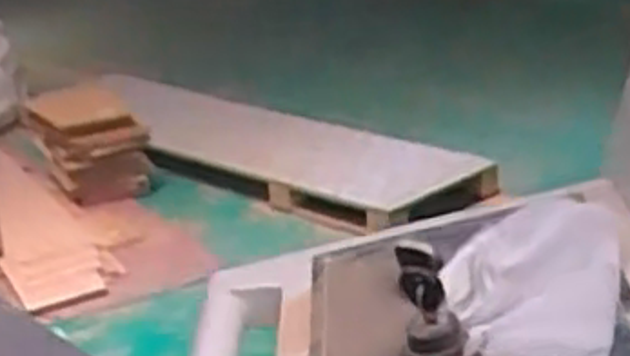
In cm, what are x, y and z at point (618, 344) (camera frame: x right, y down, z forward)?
(13.3, 7.3, 49.3)

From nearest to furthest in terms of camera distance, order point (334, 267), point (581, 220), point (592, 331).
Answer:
point (592, 331), point (581, 220), point (334, 267)

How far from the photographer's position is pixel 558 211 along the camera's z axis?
0.577 meters

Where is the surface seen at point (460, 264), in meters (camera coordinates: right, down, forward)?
(0.070, 0.042, 0.537)

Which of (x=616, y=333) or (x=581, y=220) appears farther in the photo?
(x=581, y=220)

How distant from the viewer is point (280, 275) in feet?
2.139

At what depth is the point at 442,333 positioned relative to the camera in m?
0.513

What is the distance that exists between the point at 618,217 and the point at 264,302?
20.9 cm

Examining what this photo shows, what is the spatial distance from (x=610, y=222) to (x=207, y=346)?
25.7cm

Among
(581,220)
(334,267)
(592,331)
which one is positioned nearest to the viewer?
(592,331)

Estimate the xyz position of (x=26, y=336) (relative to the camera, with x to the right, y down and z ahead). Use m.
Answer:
(-0.354, 0.195, 1.342)

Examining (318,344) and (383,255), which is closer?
(318,344)

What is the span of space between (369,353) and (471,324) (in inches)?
2.26

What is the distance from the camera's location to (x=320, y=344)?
1.894ft

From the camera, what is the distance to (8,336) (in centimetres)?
136.1

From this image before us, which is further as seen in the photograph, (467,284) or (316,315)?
(316,315)

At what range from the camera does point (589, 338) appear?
19.26 inches

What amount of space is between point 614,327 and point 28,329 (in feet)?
3.223

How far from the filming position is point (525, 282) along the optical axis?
1.716 ft

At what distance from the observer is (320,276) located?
62.3 centimetres

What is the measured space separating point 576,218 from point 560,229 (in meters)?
0.027

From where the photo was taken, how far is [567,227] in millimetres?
554

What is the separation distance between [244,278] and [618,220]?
216mm
